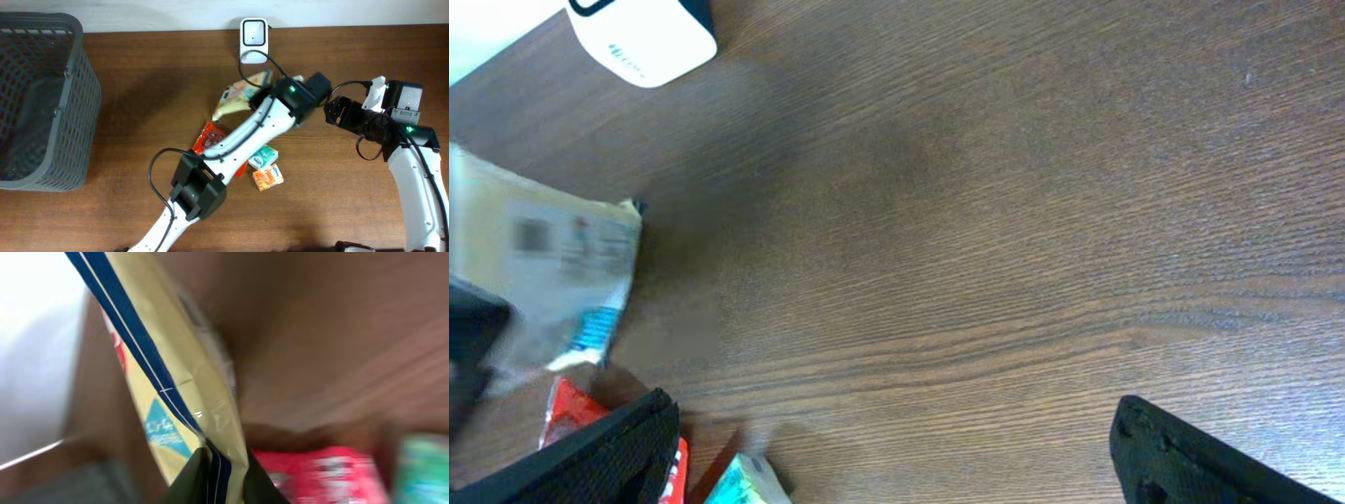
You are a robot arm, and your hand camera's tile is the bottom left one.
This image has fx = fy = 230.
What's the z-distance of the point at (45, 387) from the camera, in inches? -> 21.4 inches
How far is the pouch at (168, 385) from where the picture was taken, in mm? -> 74 millimeters
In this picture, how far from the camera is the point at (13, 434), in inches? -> 24.2 inches
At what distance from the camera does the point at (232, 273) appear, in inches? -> 8.9 inches
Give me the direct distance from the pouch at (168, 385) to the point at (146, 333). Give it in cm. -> 1.7 centimeters
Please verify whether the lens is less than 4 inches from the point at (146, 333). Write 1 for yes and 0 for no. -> 1
